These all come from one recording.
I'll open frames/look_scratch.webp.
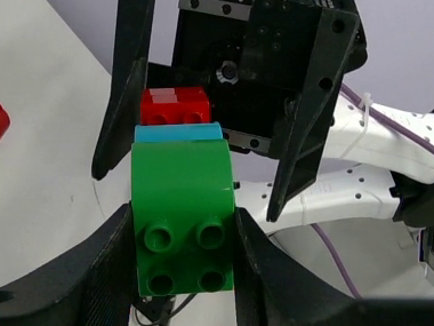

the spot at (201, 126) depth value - 15.7 cm
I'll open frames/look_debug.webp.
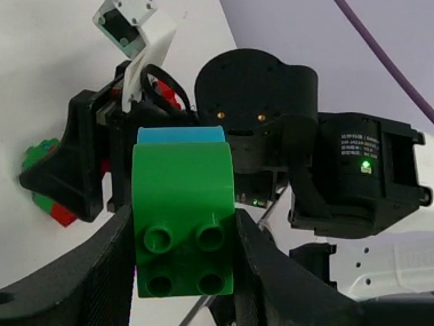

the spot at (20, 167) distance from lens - 38.2 cm
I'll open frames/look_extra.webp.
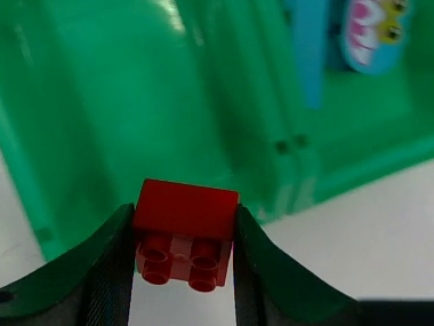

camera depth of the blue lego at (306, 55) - 24.1 cm
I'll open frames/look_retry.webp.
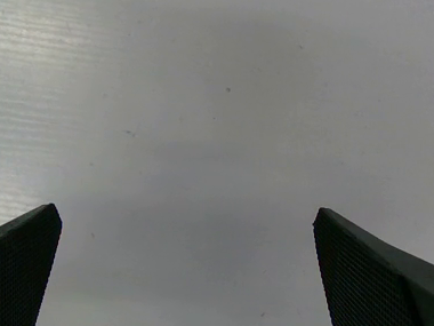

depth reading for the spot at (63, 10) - 29.0 cm
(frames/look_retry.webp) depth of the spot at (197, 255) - 33.5 cm
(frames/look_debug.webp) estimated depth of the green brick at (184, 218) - 13.3 cm
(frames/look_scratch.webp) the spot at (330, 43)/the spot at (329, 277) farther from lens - the spot at (329, 277)
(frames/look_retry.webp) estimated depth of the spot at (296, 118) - 34.0 cm
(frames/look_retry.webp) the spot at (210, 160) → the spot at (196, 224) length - 4.9 cm
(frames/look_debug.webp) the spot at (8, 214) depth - 36.4 cm
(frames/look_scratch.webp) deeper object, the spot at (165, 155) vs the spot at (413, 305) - the spot at (165, 155)
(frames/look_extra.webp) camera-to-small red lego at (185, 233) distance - 12.9 cm
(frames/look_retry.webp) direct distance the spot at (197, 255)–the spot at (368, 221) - 14.2 cm
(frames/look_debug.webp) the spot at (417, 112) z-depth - 71.9 cm
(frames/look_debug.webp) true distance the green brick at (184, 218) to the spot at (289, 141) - 14.3 cm
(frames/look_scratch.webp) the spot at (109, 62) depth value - 76.6 cm
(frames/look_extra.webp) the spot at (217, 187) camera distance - 28.1 cm
